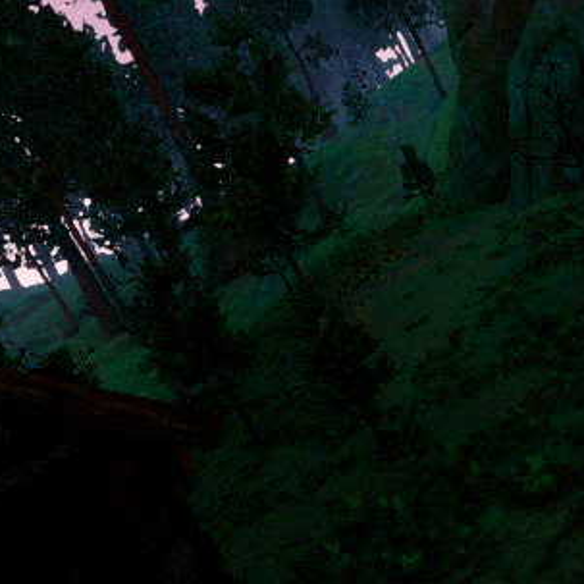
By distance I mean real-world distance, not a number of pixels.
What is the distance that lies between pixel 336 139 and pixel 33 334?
132 ft

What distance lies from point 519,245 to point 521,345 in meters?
9.54

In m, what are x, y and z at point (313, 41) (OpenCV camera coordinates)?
(2.96, -28.44, 73.42)

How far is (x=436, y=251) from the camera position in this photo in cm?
2714

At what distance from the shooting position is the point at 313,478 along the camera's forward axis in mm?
13139

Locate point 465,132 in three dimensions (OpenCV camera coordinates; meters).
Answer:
(8.94, -8.09, 31.05)

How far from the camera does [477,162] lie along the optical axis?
99.1 ft

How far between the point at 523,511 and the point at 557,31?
82.3 ft

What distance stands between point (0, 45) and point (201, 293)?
43.2 metres

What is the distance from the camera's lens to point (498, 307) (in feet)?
55.8

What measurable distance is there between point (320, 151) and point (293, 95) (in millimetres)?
24234

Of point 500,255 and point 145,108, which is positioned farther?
point 145,108

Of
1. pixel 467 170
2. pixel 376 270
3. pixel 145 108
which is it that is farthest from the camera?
pixel 145 108

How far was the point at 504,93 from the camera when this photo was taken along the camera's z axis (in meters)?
29.8

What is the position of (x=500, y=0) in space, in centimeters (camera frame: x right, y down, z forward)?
(1051, -1446, 3066)

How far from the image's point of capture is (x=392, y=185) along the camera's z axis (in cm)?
4755

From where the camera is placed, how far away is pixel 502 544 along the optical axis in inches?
280

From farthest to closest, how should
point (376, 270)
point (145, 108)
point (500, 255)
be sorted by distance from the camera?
point (145, 108) → point (376, 270) → point (500, 255)

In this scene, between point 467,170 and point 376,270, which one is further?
point 467,170

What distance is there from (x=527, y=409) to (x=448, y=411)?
2.50 metres

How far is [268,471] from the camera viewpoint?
15409 millimetres

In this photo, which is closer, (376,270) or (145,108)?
(376,270)

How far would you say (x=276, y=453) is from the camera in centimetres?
1665
